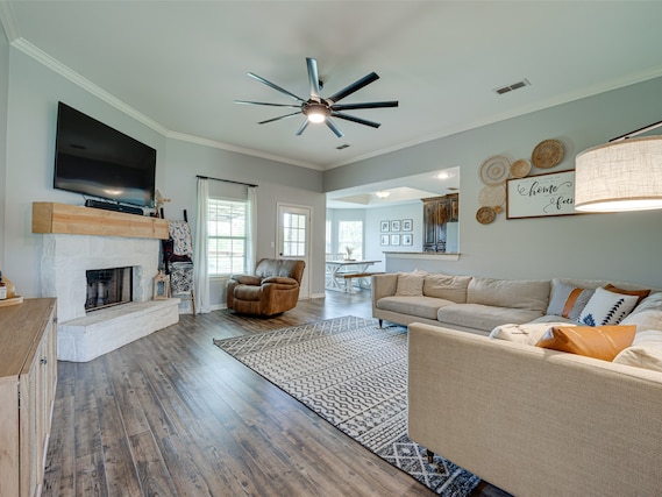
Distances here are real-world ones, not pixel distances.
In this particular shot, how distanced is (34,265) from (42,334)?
222cm

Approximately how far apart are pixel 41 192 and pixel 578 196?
4.44m

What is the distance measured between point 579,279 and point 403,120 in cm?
290

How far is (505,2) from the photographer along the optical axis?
2.23 meters

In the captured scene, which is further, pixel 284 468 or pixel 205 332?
pixel 205 332

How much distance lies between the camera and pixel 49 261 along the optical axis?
118 inches

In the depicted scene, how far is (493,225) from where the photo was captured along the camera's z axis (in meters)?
4.23

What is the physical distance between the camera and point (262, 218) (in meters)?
6.02

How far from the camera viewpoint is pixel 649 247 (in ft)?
10.3

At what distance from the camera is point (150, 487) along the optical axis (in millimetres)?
1455

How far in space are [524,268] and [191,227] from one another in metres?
5.03

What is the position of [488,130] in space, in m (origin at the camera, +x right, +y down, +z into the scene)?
(2.16, -1.62, 4.25)

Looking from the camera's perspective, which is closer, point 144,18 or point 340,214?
point 144,18

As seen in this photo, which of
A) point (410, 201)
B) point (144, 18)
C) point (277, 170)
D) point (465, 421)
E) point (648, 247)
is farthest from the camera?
point (410, 201)

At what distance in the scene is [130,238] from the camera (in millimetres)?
3972

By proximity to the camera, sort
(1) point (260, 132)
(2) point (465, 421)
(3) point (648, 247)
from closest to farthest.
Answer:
(2) point (465, 421)
(3) point (648, 247)
(1) point (260, 132)

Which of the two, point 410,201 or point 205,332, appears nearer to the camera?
point 205,332

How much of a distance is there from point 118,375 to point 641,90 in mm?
5752

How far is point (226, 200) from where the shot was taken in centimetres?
554

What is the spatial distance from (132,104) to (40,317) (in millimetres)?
3282

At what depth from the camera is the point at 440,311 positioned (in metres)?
3.62

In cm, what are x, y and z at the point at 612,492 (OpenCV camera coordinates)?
(96, 83, 106)

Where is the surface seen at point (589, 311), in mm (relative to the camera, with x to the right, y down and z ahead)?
(2221, 540, 2666)
